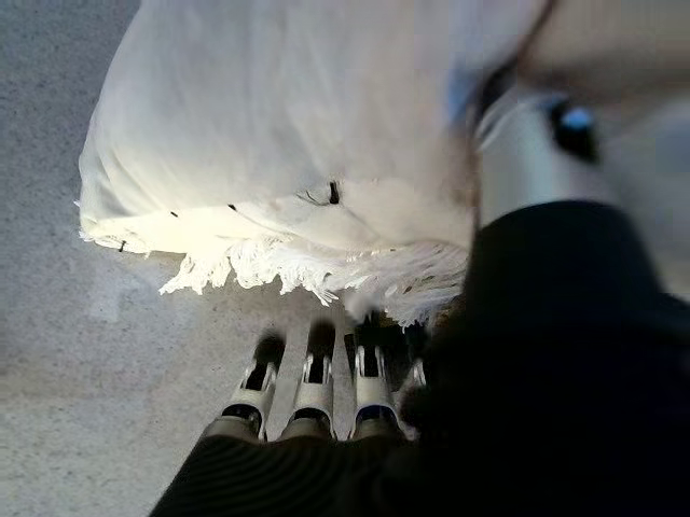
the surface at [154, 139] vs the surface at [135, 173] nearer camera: surface at [154, 139]
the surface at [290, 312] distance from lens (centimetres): 37.9
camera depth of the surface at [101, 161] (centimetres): 22.6
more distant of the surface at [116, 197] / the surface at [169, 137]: surface at [116, 197]
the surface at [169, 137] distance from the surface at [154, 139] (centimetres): 1.7
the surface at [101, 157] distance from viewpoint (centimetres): 22.4
